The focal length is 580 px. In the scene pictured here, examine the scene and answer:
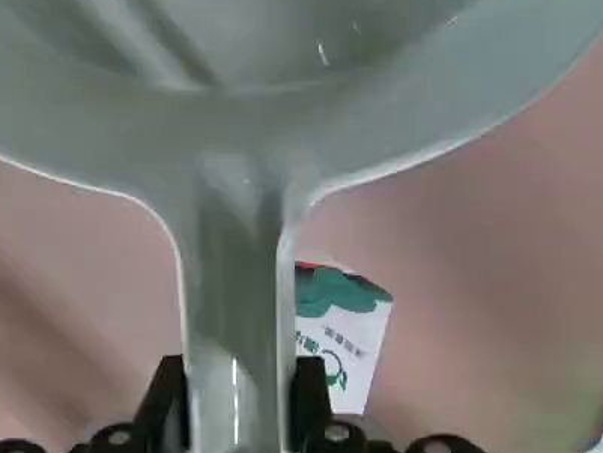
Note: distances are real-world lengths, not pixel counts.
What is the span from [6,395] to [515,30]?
1.11m

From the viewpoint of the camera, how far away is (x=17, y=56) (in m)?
0.18

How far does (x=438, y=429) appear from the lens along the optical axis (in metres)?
0.73

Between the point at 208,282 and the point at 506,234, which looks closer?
the point at 208,282

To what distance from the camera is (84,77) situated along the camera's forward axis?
0.607 feet

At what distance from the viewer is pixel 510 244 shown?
1.738 ft

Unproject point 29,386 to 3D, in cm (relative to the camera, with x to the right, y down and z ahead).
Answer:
(-46.0, 26.8, 98.7)

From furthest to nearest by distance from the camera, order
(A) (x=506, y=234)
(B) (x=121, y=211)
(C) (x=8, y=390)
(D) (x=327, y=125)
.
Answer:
1. (C) (x=8, y=390)
2. (B) (x=121, y=211)
3. (A) (x=506, y=234)
4. (D) (x=327, y=125)

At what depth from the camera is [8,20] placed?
17.9 cm

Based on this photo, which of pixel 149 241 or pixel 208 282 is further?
pixel 149 241

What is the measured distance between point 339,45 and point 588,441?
0.63 meters

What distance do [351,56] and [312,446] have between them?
128mm

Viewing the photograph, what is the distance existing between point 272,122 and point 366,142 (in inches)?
1.33

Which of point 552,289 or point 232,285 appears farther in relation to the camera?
point 552,289

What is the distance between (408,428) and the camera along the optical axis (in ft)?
2.45

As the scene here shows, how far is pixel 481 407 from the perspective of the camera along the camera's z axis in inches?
26.80

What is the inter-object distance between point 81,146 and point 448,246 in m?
0.44

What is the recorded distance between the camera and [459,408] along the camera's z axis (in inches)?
27.33

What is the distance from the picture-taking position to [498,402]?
0.67 m

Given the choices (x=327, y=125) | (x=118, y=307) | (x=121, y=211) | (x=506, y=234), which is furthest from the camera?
(x=118, y=307)

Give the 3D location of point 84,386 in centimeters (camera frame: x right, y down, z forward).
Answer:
(-34.2, 25.0, 92.6)

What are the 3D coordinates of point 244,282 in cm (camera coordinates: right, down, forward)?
(-1.4, 1.4, 14.7)

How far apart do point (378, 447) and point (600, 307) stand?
0.50 metres
